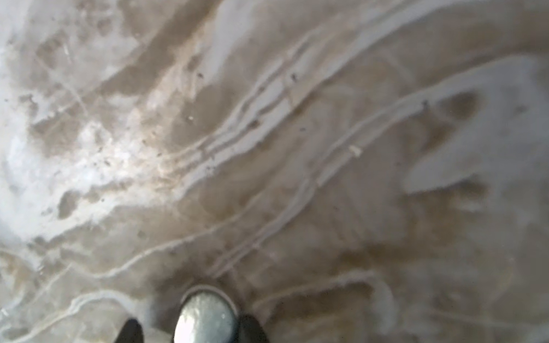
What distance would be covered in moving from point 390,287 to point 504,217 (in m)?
0.026

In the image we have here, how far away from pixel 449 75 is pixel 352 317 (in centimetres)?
5.5

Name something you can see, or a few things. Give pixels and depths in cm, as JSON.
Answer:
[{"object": "wing nut", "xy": [204, 336], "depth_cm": 9.7}]

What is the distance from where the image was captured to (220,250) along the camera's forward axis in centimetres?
9.3

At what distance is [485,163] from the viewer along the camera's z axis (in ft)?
0.272

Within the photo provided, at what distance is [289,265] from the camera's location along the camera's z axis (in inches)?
3.68

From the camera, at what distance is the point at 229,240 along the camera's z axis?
9.2cm

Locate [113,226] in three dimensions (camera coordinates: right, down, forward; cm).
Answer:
(-4.2, 1.4, 9.2)

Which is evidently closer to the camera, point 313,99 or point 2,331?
point 313,99

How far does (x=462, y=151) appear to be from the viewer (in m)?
0.082

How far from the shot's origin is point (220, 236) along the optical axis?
9.1cm

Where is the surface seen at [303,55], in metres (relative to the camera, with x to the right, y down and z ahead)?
(0.005, -0.022, 0.075)

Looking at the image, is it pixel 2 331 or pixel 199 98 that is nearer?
pixel 199 98

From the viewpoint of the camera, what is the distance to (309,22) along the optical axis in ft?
0.239

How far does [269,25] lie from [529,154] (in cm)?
5.4

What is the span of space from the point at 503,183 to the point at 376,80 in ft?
0.102

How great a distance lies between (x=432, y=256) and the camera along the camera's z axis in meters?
0.091
